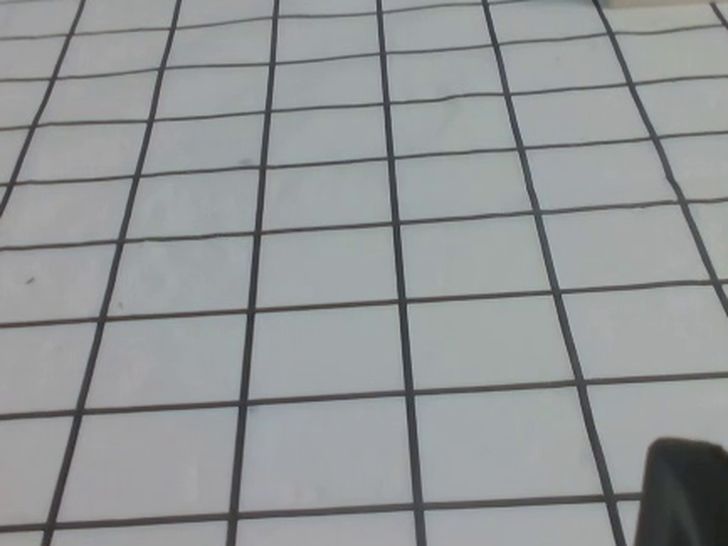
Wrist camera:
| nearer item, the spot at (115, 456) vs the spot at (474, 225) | spot at (115, 456) |
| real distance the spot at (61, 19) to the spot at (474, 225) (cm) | 27.5 |
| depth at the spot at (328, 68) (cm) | 46.0 |
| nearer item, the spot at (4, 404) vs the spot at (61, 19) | spot at (4, 404) |
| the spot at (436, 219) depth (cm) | 37.0 |
